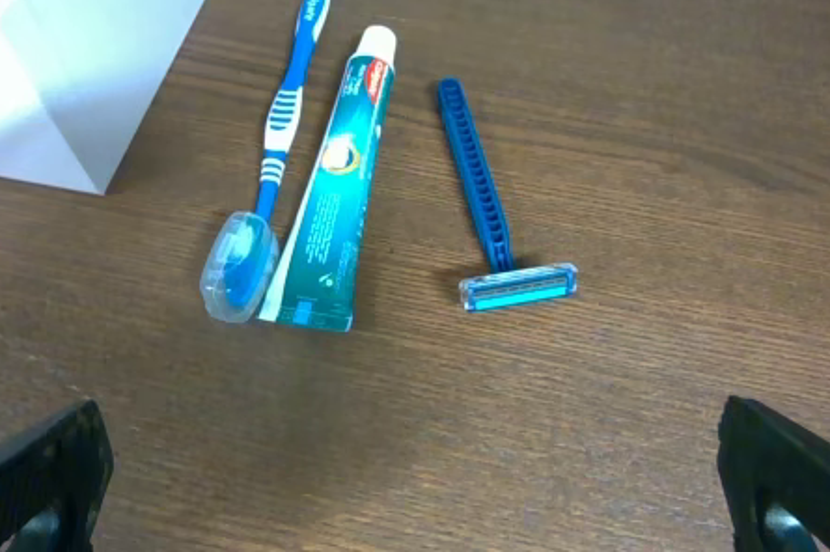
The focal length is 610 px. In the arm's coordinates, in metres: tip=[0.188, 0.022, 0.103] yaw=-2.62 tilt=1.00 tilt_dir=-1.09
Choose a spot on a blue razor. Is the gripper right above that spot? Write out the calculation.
Blue razor: pixel (510, 288)
Going straight down, the gripper lands at: (377, 519)
Error right in the image: about 0.045 m
Error up in the image: about 0.074 m
Image right, in the arm's axes = (cos(yaw), sin(yaw)) = (cos(-2.62), sin(-2.62)) = (-0.867, -0.498)
Image up, in the arm's axes = (-sin(yaw), cos(yaw)) = (0.498, -0.867)
Move = error right * image right + error up * image up = 0.045 * (-0.867, -0.498) + 0.074 * (0.498, -0.867) = (-0.002, -0.087) m
Target = tip + move = (0.188, 0.022) + (-0.002, -0.087) = (0.186, -0.065) m
Distance to move = sqrt((-0.002)^2 + (-0.087)^2) = 0.087 m
Lined up (within 0.02 m)? 0.087 >= 0.02, so no
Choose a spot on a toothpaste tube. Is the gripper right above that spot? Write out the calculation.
Toothpaste tube: pixel (312, 289)
Going straight down, the gripper lands at: (377, 519)
Error right in the image: about -0.027 m
Error up in the image: about 0.073 m
Image right, in the arm's axes = (cos(yaw), sin(yaw)) = (cos(-2.62), sin(-2.62)) = (-0.867, -0.498)
Image up, in the arm's axes = (-sin(yaw), cos(yaw)) = (0.498, -0.867)
Move = error right * image right + error up * image up = -0.027 * (-0.867, -0.498) + 0.073 * (0.498, -0.867) = (0.060, -0.050) m
Target = tip + move = (0.188, 0.022) + (0.060, -0.050) = (0.248, -0.028) m
Distance to move = sqrt(0.060^2 + (-0.050)^2) = 0.078 m
Lined up (within 0.02 m)? 0.078 >= 0.02, so no
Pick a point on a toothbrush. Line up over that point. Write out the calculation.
Toothbrush: pixel (245, 252)
Going straight down, the gripper lands at: (377, 519)
Error right in the image: about -0.051 m
Error up in the image: about 0.082 m
Image right, in the arm's axes = (cos(yaw), sin(yaw)) = (cos(-2.62), sin(-2.62)) = (-0.867, -0.498)
Image up, in the arm's axes = (-sin(yaw), cos(yaw)) = (0.498, -0.867)
Move = error right * image right + error up * image up = -0.051 * (-0.867, -0.498) + 0.082 * (0.498, -0.867) = (0.085, -0.046) m
Target = tip + move = (0.188, 0.022) + (0.085, -0.046) = (0.273, -0.024) m
Distance to move = sqrt(0.085^2 + (-0.046)^2) = 0.097 m
Lined up already (within 0.02 m)? 0.097 >= 0.02, so no
